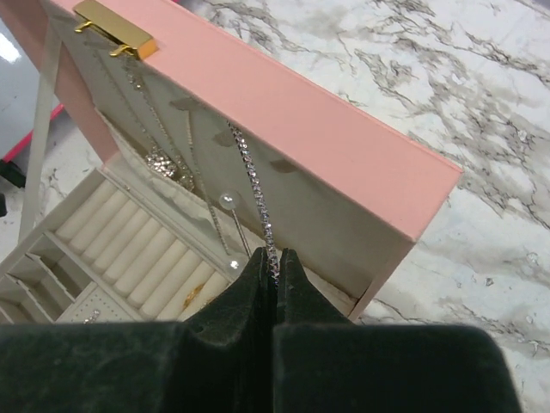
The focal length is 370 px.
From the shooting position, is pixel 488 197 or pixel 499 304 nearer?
pixel 499 304

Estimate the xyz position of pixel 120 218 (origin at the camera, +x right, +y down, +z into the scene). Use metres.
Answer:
(-0.122, 0.010, 0.301)

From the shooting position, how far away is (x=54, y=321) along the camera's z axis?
10.74 inches

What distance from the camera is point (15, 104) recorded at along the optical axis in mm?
382

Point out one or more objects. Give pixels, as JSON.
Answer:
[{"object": "thin silver studded chain", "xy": [257, 192]}]

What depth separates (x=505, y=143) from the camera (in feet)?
1.14

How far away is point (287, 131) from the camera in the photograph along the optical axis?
0.11m

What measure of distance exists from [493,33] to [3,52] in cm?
50.2

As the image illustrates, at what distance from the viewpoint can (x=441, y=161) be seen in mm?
98

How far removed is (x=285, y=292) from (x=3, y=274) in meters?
0.28

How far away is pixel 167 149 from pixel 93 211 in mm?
112

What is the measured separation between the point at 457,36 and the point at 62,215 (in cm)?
42.7

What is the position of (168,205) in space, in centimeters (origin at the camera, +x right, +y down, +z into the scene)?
(-8.1, -0.1, 28.9)

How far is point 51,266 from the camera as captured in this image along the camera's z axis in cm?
29.9

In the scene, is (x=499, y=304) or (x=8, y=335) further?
(x=499, y=304)

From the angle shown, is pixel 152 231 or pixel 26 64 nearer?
pixel 152 231

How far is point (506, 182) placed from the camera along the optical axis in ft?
1.10

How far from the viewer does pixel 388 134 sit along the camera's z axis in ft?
0.34
